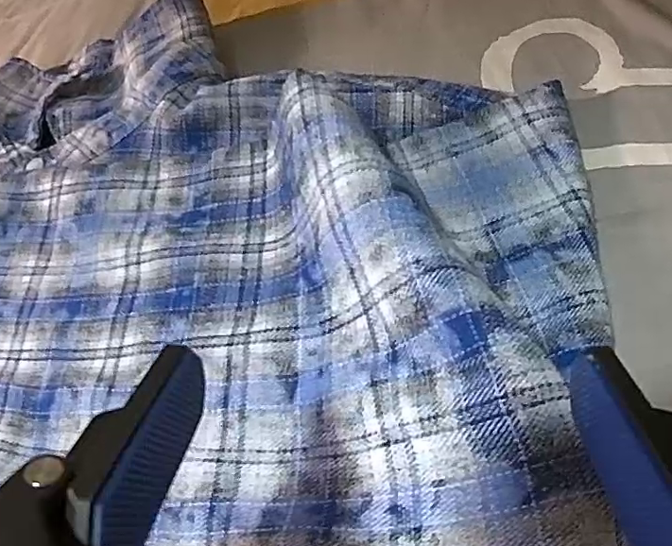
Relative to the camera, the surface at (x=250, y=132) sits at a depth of 26.6cm.
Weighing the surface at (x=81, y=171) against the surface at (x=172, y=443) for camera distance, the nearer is the surface at (x=172, y=443).
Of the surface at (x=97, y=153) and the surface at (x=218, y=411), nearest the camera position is the surface at (x=218, y=411).
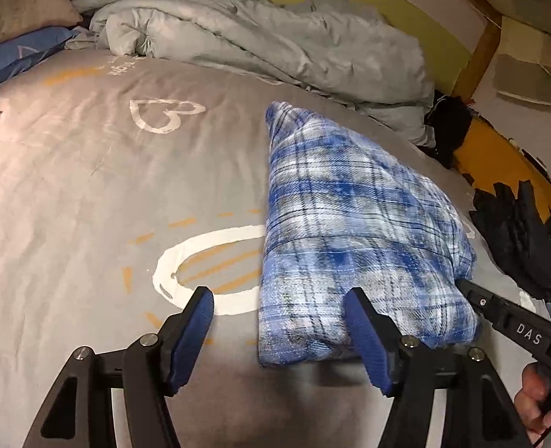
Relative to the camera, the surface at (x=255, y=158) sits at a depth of 27.3cm.
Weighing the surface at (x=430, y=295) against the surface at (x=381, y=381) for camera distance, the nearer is the surface at (x=381, y=381).
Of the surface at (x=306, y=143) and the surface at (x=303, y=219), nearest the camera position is the surface at (x=303, y=219).
